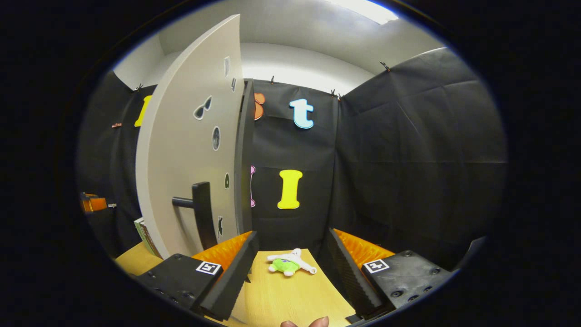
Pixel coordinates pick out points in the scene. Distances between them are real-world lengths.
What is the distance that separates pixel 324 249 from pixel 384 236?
651mm

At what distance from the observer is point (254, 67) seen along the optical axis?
848 mm

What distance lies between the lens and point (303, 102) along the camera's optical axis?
95.5 centimetres

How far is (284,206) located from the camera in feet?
3.09

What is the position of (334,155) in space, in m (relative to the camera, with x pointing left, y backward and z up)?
(-0.329, -1.053, 0.066)

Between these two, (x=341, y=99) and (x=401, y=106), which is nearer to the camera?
(x=401, y=106)

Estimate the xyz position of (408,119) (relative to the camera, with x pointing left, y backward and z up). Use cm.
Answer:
(-53.1, -47.4, 22.9)

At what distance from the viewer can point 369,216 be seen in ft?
2.20

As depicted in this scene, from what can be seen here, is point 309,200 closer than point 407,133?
No

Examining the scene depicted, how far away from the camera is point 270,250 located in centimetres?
91.8

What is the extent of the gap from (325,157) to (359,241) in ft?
3.14

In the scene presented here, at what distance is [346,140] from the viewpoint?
94.8 centimetres

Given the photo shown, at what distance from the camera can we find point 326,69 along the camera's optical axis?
3.534 ft

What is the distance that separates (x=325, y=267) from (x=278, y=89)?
1.65 metres

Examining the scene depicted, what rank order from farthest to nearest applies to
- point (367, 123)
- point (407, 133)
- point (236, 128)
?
point (367, 123)
point (407, 133)
point (236, 128)

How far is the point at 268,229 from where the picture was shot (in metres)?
0.91

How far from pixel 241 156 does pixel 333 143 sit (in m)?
0.81

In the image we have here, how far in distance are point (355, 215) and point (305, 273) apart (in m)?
0.49

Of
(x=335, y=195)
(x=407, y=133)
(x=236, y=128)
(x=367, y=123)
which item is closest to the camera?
(x=236, y=128)

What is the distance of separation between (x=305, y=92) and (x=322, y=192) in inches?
33.93

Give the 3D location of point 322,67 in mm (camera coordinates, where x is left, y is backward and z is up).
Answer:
(-293, -1063, 1016)

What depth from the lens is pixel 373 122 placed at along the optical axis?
27.76 inches

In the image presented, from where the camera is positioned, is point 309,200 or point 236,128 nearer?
point 236,128
